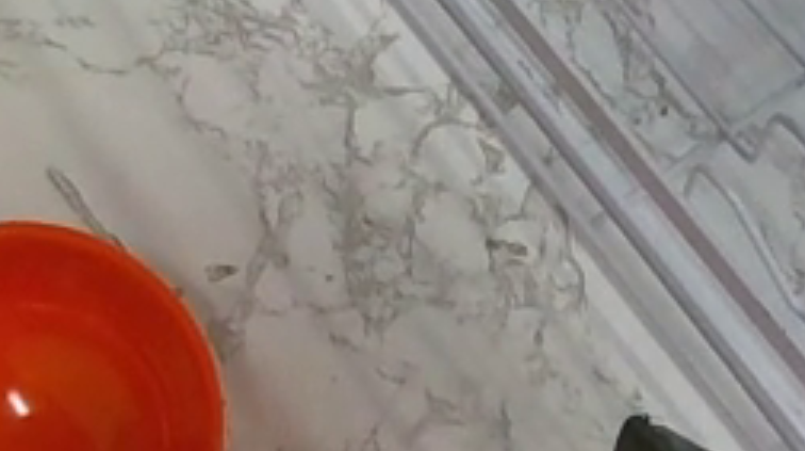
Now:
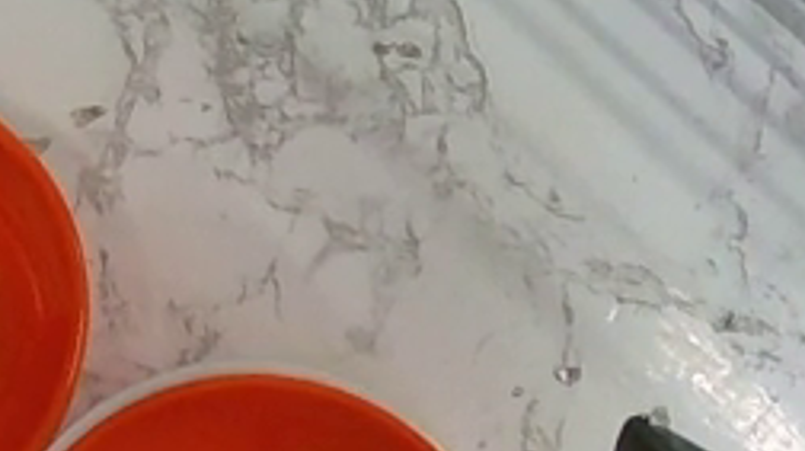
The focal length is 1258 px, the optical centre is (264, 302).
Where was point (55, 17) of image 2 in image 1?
[201, 181]
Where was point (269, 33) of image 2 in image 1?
[392, 218]
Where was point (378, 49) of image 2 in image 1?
[489, 244]
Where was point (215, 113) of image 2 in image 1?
[336, 284]
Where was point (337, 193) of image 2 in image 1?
[440, 370]
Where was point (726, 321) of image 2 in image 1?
out of view
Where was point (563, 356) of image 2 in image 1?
out of view
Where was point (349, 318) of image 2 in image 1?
out of view
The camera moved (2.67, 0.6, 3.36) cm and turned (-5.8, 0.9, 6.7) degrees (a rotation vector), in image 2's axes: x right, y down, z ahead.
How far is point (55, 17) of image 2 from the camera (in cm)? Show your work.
In image 1: (201, 181)
Lens distortion: small
Without the rotation = (201, 181) rotated by (5.8, -0.9, -6.7) degrees = (159, 60)
Shift in x = 159 - 55 = 104 px
Pixels from centre = 159 - 264 = -105 px
Depth = (focal length * move right - pixels from centre * move ahead) / shift = (1258 * 2.67 - (-105) * 3.36) / 104 = (3358.86 - (-352.8)) / 104 = 3711.66 / 104 = 35.7 cm
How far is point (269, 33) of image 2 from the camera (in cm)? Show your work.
In image 1: (392, 218)
Lens distortion: small
Without the rotation = (392, 218) rotated by (5.8, -0.9, -6.7) degrees = (355, 76)
Shift in x = 355 - 269 = 86 px
Pixels from centre = 355 - 264 = 91 px
Depth = (focal length * move right - pixels from centre * move ahead) / shift = (1258 * 2.67 - 91 * 3.36) / 86 = (3358.86 - 305.76) / 86 = 3053.1 / 86 = 35.5 cm
